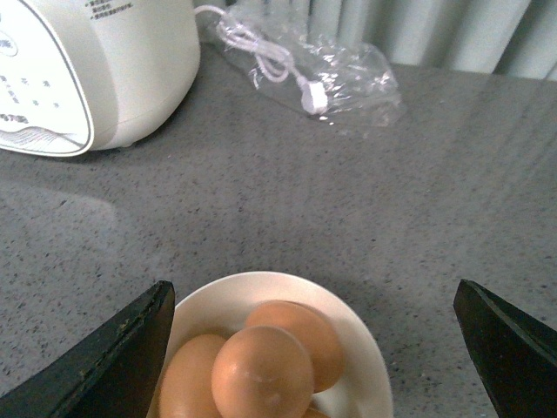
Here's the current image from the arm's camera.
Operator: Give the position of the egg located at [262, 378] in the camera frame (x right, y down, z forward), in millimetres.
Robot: [-6, 60, 126]
